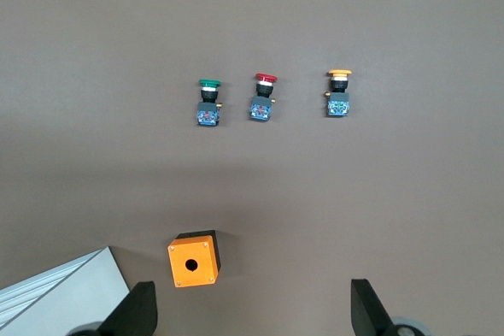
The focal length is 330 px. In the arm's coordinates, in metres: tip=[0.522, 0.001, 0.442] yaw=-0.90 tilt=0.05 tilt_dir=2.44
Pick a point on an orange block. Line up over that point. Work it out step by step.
Orange block: at (194, 258)
Going straight down, the gripper lands at: (278, 167)
Offset right in the picture ≈ -0.147 m
Offset up in the picture ≈ -0.150 m
Picture right, in the arm's axes = (cos(yaw), sin(yaw)) = (cos(-0.90), sin(-0.90)) = (0.622, -0.783)
Picture up, in the arm's axes = (-sin(yaw), cos(yaw)) = (0.783, 0.622)
Move = offset right × picture right + offset up × picture up = -0.147 × (0.622, -0.783) + (-0.150) × (0.783, 0.622) = (-0.209, 0.022) m
New position = tip + move = (0.522, 0.001) + (-0.209, 0.022) = (0.313, 0.023) m
Distance to move = √((-0.209)² + 0.022²) = 0.210 m
Lined up before the move (within 0.02 m)? 0.210 ≥ 0.02, so no
